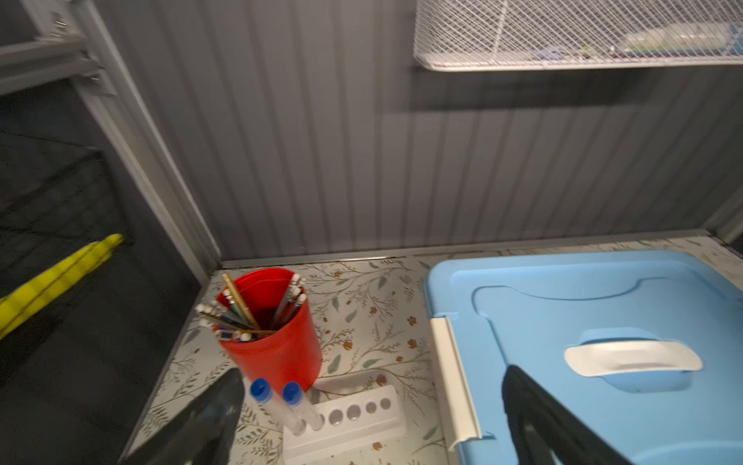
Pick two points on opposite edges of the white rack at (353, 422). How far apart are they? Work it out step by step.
Actual size ≈ 14.2 cm
Edge pixels: (282, 441), (402, 407)
Size in the image = √((402 − 282)² + (441 − 407)²) = 125 px
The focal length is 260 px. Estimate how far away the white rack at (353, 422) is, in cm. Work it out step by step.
Depth = focal length × actual size ÷ size in the image = 260 × 14.2 ÷ 125 = 29.5 cm
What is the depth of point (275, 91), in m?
0.398
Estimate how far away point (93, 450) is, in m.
0.331
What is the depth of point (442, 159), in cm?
48.6
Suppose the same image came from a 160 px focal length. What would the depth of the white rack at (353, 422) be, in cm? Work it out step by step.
Depth = focal length × actual size ÷ size in the image = 160 × 14.2 ÷ 125 = 18.2 cm
